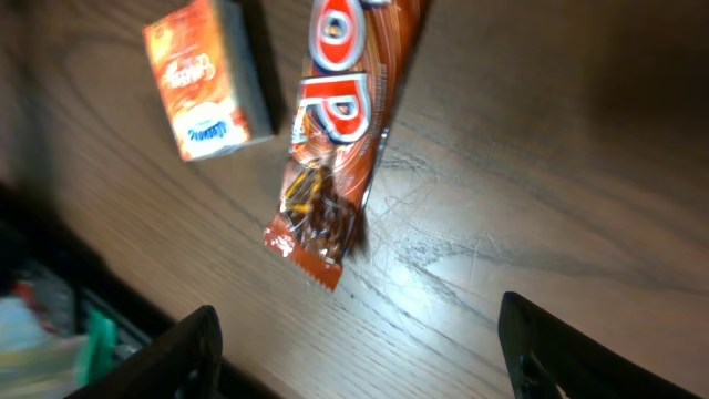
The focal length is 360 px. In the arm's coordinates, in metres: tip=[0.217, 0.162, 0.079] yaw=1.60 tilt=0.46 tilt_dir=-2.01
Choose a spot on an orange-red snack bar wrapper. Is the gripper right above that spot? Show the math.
Orange-red snack bar wrapper: at (362, 31)
Going straight down, the gripper lands at: (429, 229)
Offset right in the picture ~ -0.028 m
Offset up in the picture ~ 0.090 m
Picture right, in the arm's axes = (cos(yaw), sin(yaw)) = (cos(1.60), sin(1.60)) = (-0.029, 1.000)
Picture up, in the arm's axes = (-sin(yaw), cos(yaw)) = (-1.000, -0.029)
Move = offset right * picture right + offset up * picture up = -0.028 * (-0.029, 1.000) + 0.090 * (-1.000, -0.029) = (-0.089, -0.031) m
New position = tip + move = (0.217, 0.162) + (-0.089, -0.031) = (0.128, 0.131) m
Distance to move = sqrt((-0.089)**2 + (-0.031)**2) = 0.094 m
Lined up (within 0.02 m)? 0.094 >= 0.02, so no
